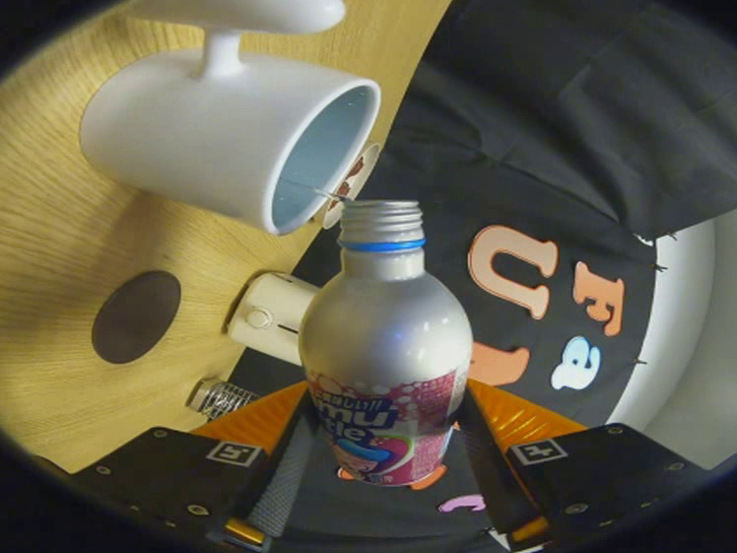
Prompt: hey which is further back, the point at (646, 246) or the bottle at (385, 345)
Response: the point at (646, 246)

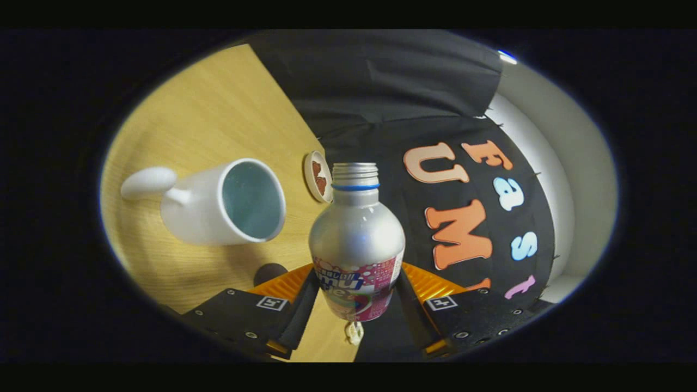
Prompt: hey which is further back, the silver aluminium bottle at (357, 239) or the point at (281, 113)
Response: the point at (281, 113)

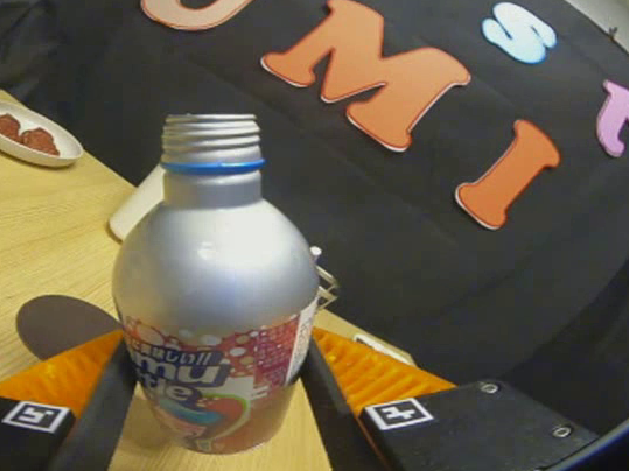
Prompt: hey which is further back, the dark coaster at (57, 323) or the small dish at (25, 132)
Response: the small dish

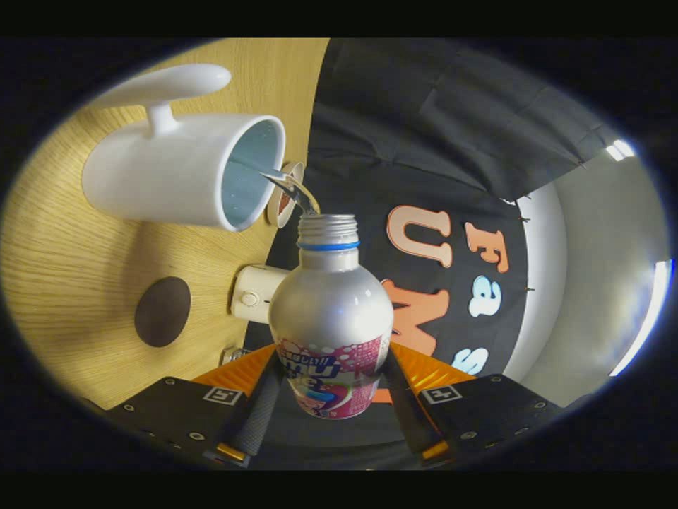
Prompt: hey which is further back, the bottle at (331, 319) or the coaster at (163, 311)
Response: the coaster

